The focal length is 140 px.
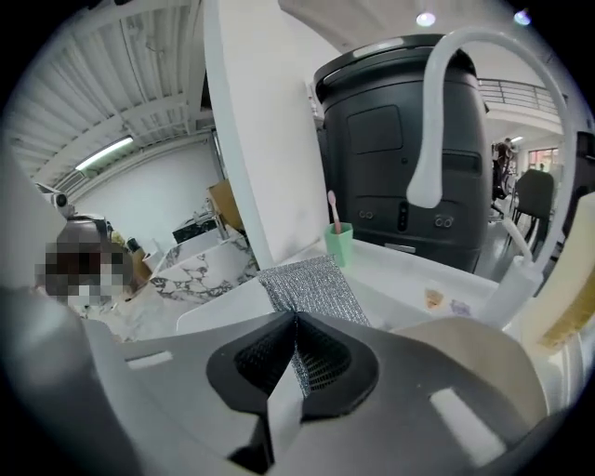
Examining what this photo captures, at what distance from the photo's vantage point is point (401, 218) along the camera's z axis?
36.5 centimetres

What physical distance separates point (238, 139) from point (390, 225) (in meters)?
0.48

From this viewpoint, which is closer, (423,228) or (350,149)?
(423,228)

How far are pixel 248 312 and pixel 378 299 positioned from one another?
273mm

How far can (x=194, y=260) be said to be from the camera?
521mm

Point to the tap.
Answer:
(437,112)

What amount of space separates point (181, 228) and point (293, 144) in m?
1.35

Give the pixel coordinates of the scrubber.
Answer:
(311,284)

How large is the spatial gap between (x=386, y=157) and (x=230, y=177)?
498 millimetres

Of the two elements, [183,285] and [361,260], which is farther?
[183,285]

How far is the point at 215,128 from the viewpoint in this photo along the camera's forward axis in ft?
4.98

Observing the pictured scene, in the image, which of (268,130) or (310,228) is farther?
(310,228)

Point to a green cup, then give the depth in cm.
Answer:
(337,244), 30.2 cm

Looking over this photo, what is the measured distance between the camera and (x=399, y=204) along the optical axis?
1.155 feet

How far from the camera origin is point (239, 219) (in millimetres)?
1370

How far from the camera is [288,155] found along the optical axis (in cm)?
34.3

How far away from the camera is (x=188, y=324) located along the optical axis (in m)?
0.23

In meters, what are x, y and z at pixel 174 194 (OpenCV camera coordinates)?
(-2.961, -1.106, 2.613)

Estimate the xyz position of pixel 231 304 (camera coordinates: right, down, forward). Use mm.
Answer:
(-149, 143, 282)

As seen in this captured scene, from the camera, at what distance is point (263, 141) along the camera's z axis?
0.961 ft
